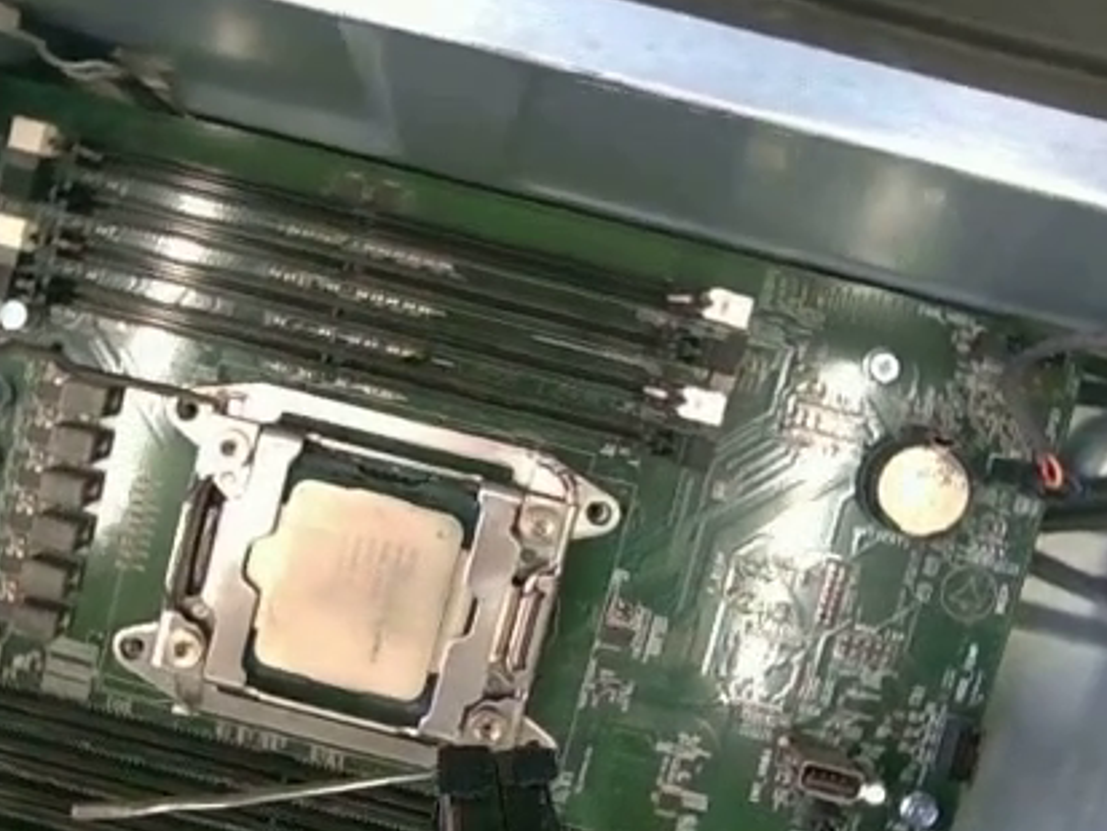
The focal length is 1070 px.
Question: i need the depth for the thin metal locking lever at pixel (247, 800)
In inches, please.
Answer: ~9.4 inches

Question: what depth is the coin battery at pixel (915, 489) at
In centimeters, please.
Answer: ~22.8 centimeters

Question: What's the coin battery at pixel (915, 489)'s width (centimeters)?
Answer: ~2.4 centimeters

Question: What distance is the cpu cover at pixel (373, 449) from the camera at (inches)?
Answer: ~9.2 inches

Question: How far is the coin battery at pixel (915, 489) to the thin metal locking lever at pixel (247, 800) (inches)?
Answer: ~6.4 inches

